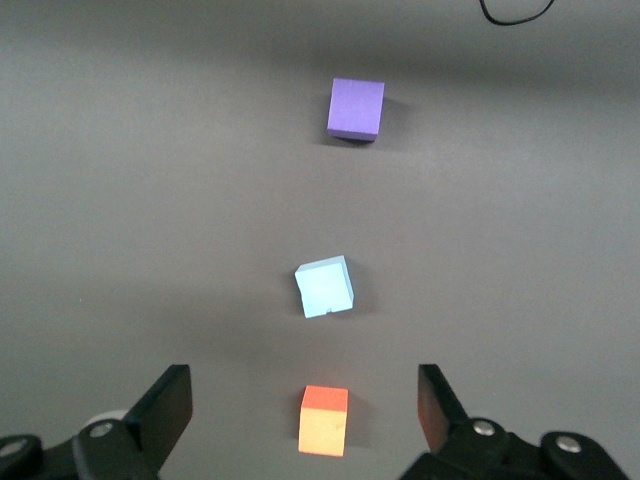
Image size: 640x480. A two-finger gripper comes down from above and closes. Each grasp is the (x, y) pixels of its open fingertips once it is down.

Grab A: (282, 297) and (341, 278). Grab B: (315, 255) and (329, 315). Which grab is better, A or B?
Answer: B

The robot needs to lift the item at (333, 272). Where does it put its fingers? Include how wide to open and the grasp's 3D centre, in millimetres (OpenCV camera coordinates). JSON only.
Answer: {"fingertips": [[296, 291], [357, 277]], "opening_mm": 85, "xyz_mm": [6, 58, 520]}

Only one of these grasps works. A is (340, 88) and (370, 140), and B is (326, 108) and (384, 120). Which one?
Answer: B

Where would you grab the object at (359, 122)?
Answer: [[323, 109], [387, 116]]

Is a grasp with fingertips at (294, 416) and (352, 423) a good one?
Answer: Yes

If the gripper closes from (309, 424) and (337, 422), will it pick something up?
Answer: No

